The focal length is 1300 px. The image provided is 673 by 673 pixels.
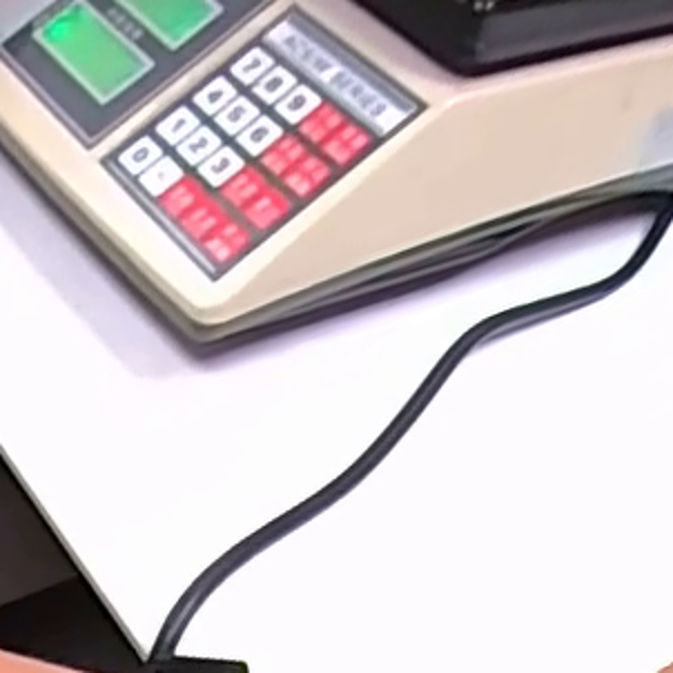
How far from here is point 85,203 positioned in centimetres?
44.6

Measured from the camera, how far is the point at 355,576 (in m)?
0.53

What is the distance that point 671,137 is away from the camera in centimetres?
50.3

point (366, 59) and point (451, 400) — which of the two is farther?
point (451, 400)

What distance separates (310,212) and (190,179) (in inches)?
2.00

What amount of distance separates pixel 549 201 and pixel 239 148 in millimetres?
118

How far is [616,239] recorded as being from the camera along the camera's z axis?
0.55 metres

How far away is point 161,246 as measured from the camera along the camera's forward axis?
42.8 cm

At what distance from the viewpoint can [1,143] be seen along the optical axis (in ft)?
1.65

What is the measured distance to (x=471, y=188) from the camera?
442mm

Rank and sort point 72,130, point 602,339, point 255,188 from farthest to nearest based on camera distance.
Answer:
point 602,339, point 72,130, point 255,188

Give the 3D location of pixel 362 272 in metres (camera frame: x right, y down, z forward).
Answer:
(0.009, -0.022, 0.449)

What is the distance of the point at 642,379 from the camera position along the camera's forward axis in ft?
1.77

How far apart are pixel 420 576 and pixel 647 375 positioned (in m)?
0.12

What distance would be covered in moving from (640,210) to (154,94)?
21.7cm

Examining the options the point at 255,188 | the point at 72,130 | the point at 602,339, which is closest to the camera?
the point at 255,188

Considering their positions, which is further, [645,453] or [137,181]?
[645,453]

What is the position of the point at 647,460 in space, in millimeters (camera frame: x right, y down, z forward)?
(129, 52, 548)

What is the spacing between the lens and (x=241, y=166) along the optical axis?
436 mm

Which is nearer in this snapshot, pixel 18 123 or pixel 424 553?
pixel 18 123

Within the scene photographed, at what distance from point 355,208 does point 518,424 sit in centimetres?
13.9

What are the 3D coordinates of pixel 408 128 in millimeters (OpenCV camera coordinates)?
(23, -66, 422)

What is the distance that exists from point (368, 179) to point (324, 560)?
0.19 meters
